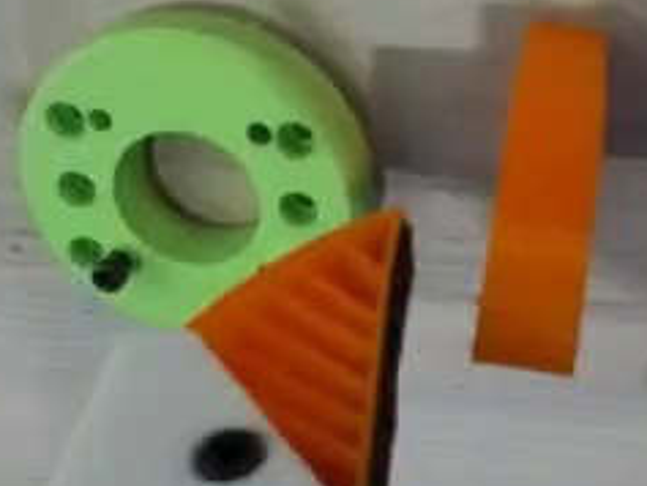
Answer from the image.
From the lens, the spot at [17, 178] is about 0.30 m away.
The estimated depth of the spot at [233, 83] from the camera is 0.25 m.
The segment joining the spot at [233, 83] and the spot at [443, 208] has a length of 0.07 m.
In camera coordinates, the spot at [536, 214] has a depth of 0.19 m.
